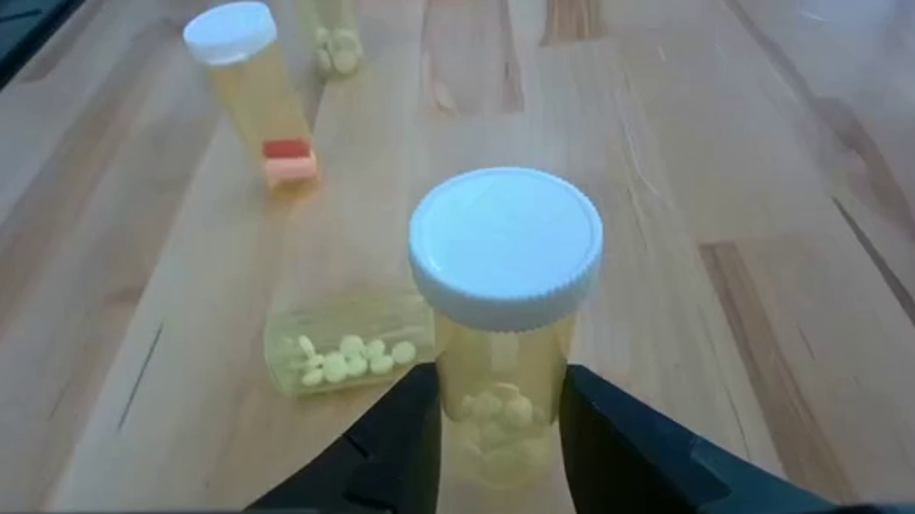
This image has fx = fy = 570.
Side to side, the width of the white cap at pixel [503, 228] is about 2.6 cm.
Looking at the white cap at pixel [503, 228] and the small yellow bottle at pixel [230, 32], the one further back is the small yellow bottle.
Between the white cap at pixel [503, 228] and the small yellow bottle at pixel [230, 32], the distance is 13.5 cm.
